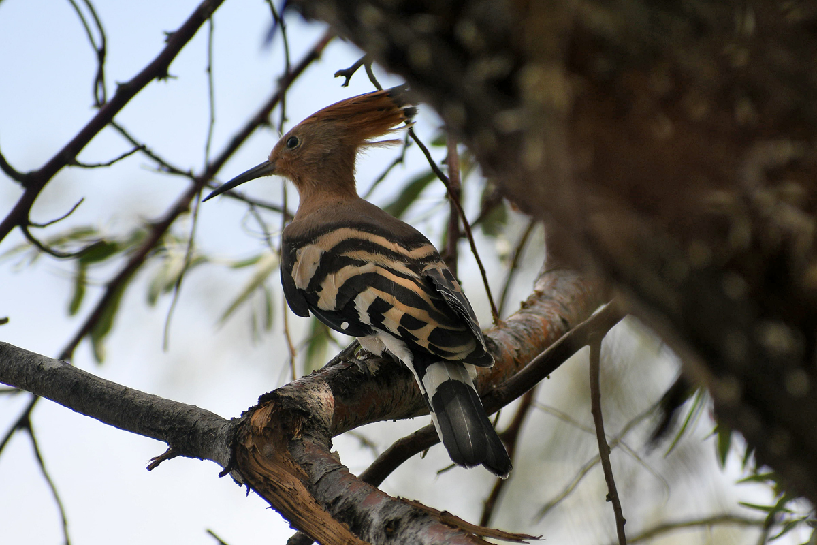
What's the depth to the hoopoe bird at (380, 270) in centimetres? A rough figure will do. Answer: 56 centimetres.
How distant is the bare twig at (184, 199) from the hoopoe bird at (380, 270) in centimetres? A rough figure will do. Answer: 20 centimetres.
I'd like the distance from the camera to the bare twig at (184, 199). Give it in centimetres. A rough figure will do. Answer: 68 centimetres.
